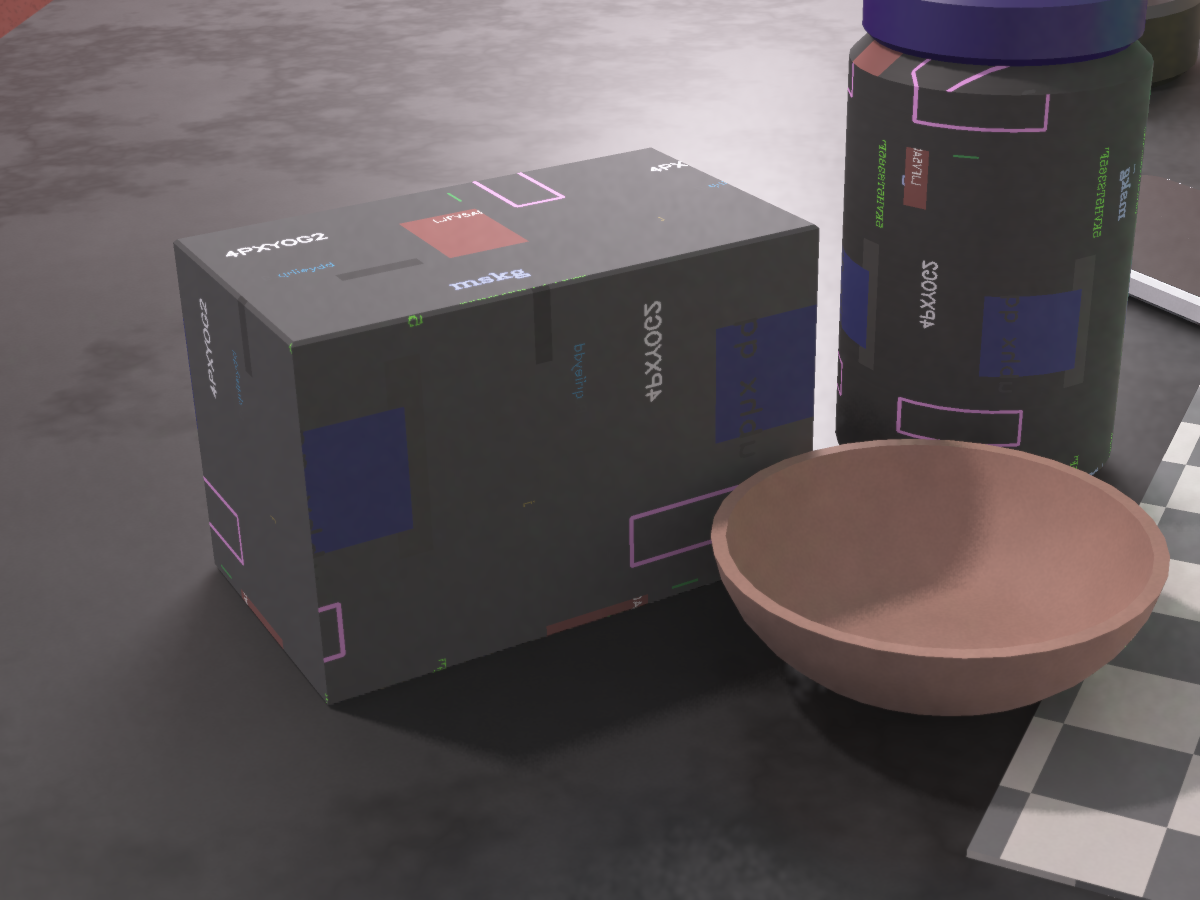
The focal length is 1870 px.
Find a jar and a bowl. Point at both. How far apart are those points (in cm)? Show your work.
Jar: pixel (991, 222), depth ~ 41.1 cm
Bowl: pixel (938, 572), depth ~ 40.8 cm
Gap in the image plane ~ 7.8 cm
Depth gap = 41.1 - 40.8 = 0.3 cm
Total distance = sqrt(gap in the image plane**2 + depth gap**2) = sqrt(7.8**2 + 0.3**2) = 7.8 cm
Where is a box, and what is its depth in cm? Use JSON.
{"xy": [491, 404], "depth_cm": 37.0}
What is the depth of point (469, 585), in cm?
38.4
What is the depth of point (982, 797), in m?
0.35
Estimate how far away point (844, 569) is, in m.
0.41
